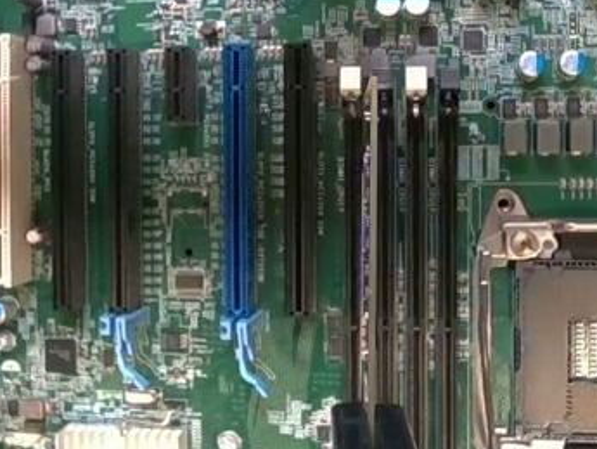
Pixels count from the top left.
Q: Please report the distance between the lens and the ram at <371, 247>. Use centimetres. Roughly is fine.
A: roughly 22 cm
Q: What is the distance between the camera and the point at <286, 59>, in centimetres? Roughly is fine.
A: roughly 22 cm
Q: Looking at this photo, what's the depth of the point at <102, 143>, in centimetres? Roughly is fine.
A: roughly 24 cm
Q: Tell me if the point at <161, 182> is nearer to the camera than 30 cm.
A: yes
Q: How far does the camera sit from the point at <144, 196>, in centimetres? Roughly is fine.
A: roughly 24 cm
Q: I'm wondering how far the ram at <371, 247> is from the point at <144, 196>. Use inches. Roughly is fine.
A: roughly 3 in
